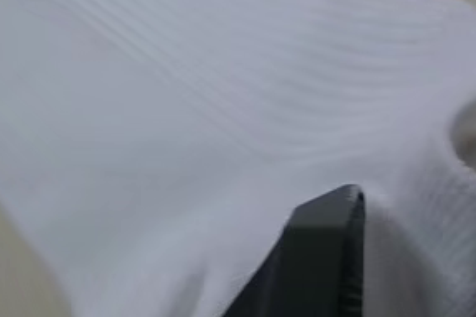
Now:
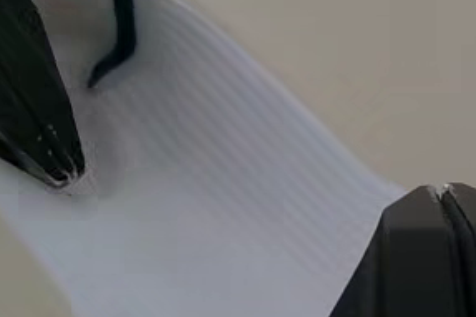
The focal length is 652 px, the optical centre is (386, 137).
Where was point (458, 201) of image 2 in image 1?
on the gripper
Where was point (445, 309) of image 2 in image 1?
on the gripper
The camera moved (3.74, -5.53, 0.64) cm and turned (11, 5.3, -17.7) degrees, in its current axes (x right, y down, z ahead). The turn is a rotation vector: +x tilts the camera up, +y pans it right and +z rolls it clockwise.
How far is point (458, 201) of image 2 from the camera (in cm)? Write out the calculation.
Match in image 1: it moves with the camera, so can't triangulate
Estimated depth ≈ 8.5 cm
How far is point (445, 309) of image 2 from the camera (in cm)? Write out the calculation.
Match in image 1: it moves with the camera, so can't triangulate
Estimated depth ≈ 6.5 cm
